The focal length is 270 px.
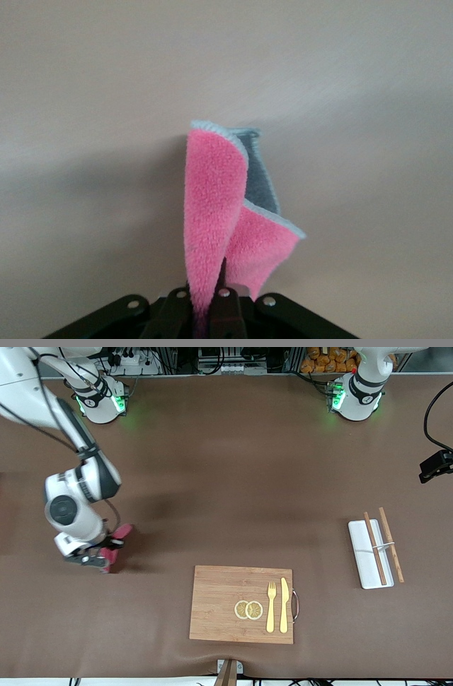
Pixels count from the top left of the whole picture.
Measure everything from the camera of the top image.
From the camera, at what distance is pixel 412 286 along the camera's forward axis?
0.721 feet

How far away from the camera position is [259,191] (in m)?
0.194

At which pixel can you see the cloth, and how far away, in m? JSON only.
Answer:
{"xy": [216, 213], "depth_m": 0.131}

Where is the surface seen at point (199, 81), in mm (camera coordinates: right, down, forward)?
(-20, -62, 190)

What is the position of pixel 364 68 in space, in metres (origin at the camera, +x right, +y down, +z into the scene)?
(0.100, -0.075, 0.198)

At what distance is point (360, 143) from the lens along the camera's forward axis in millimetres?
204

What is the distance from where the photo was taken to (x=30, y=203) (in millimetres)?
189

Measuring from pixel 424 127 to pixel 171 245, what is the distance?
0.211m

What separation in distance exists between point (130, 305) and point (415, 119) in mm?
225

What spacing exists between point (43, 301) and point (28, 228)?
54mm

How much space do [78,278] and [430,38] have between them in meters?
0.312

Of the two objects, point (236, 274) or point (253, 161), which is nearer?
point (236, 274)

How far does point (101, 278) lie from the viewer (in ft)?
0.650

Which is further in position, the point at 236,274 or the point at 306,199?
the point at 306,199

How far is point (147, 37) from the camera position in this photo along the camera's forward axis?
184 mm

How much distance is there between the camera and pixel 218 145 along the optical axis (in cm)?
13.9

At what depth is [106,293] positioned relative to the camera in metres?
0.200
